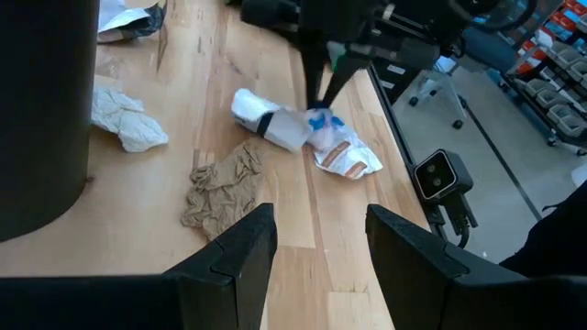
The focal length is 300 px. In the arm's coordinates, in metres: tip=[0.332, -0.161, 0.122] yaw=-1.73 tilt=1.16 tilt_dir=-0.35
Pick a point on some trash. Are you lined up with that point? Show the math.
Trash: pixel (119, 117)
Where the gripper would land if lowered vertically: (237, 319)
Gap right in the picture ≈ -0.116 m
Gap up in the picture ≈ 0.117 m
Picture right, in the arm's axes = (cos(yaw), sin(yaw)) = (cos(-1.73), sin(-1.73)) = (-0.159, -0.987)
Picture up, in the arm's axes = (-sin(yaw), cos(yaw)) = (0.987, -0.159)
Move = gap right × picture right + gap up × picture up = -0.116 × (-0.159, -0.987) + 0.117 × (0.987, -0.159) = (0.134, 0.096) m
Goal = tip + move = (0.332, -0.161) + (0.134, 0.096) = (0.466, -0.065) m
Length of the move = √(0.134² + 0.096²) = 0.165 m
Lined up (within 0.02 m)? 0.165 ≥ 0.02, so no
